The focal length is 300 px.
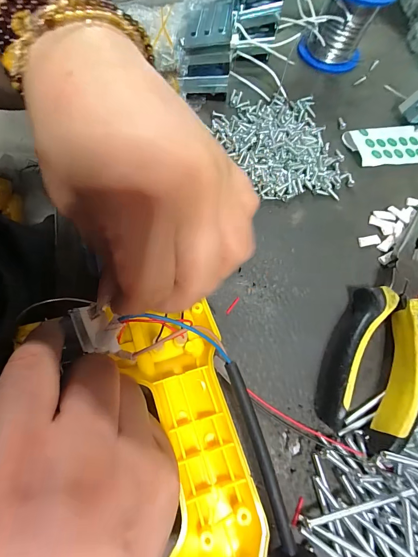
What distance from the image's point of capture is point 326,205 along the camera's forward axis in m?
0.265

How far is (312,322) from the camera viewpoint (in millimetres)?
226

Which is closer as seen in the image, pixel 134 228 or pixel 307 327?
pixel 134 228

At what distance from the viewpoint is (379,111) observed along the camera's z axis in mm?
316

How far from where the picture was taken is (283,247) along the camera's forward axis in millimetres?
243

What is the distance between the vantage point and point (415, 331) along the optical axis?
0.210 m

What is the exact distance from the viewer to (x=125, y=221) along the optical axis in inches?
3.91

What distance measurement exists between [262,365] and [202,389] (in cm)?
4.9

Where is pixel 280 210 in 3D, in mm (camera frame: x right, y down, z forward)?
(55, -57, 254)

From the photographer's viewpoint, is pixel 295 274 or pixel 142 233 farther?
pixel 295 274

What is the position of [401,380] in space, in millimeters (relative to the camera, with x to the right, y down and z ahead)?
(116, 63, 205)

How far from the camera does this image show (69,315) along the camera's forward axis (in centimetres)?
14.9

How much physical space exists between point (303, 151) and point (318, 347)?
16.5cm

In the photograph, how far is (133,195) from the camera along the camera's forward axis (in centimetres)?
9.6

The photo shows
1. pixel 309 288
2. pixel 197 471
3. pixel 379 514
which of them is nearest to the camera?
pixel 197 471

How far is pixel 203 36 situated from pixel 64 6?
6.48 inches

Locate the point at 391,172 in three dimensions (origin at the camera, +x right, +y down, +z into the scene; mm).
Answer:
(158, -95, 287)

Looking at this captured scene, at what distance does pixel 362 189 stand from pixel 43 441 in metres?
0.290

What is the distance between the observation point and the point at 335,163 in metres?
0.278

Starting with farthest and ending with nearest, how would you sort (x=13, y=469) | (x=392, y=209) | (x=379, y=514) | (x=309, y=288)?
(x=392, y=209)
(x=309, y=288)
(x=379, y=514)
(x=13, y=469)

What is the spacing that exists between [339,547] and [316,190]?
0.237m

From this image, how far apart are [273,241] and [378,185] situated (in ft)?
0.366

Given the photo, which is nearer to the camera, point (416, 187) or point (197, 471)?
point (197, 471)
